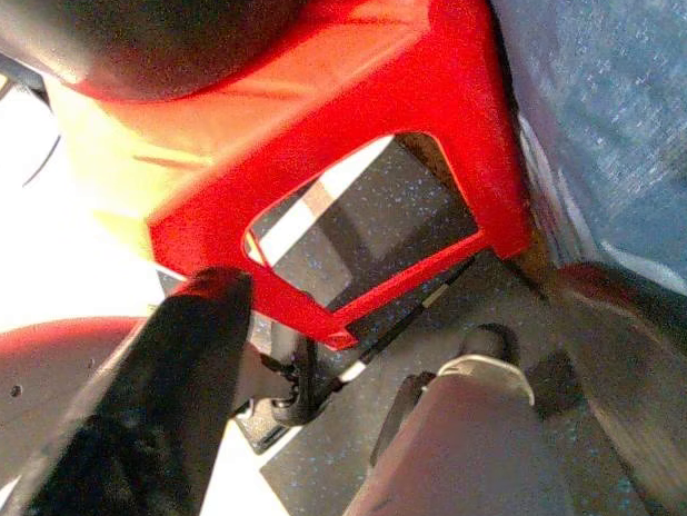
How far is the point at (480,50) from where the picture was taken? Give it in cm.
Around 26.6cm.
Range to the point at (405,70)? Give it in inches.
Around 9.8in.
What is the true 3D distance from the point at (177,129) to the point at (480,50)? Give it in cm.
Somewhere around 18.7cm.
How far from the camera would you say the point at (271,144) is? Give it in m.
The point at (271,144) sits about 0.256m away.
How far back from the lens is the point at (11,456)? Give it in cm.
I'd estimate 24.9cm.
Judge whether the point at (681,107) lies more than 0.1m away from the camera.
yep
